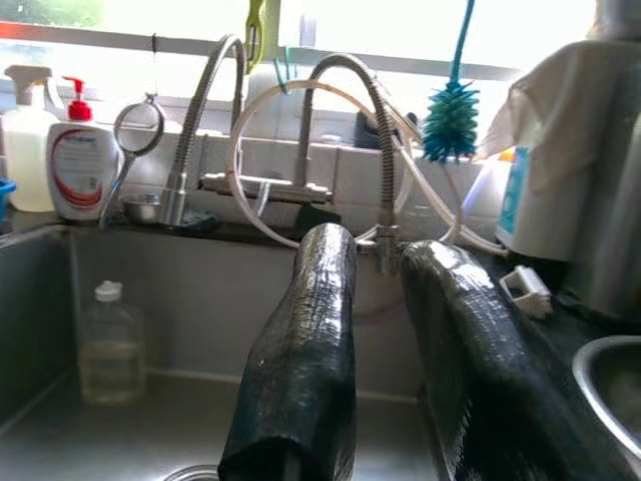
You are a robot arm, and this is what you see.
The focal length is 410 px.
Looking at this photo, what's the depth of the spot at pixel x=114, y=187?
About 22.2 inches.
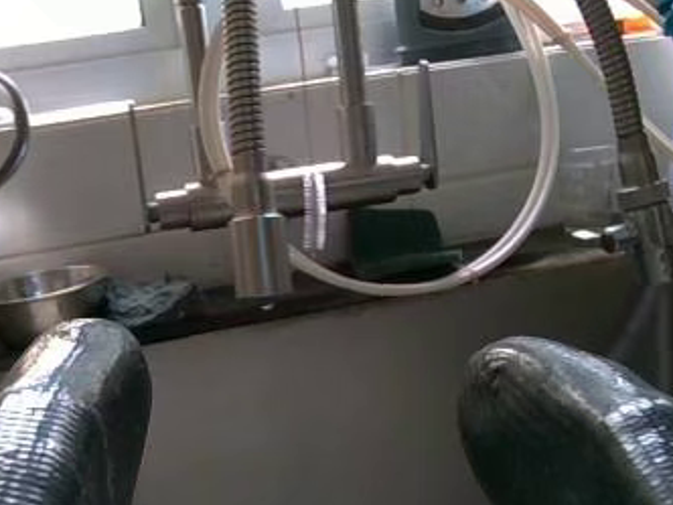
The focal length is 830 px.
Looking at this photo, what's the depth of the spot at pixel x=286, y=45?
About 20.9 inches.
